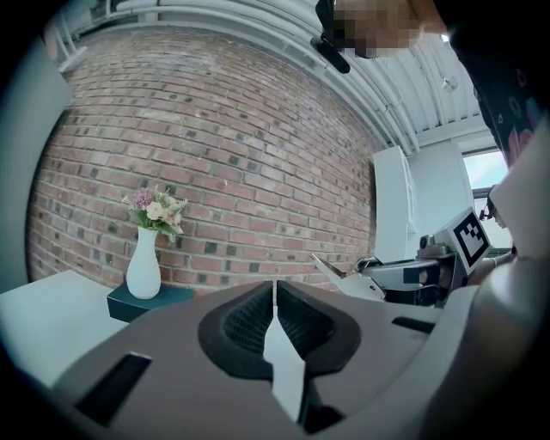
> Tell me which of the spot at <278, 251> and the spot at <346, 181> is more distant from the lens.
The spot at <346, 181> is the more distant one.
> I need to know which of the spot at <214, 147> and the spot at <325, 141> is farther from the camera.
The spot at <325, 141> sits farther back.
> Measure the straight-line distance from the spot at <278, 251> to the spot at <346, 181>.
I'd say 28.6 inches.
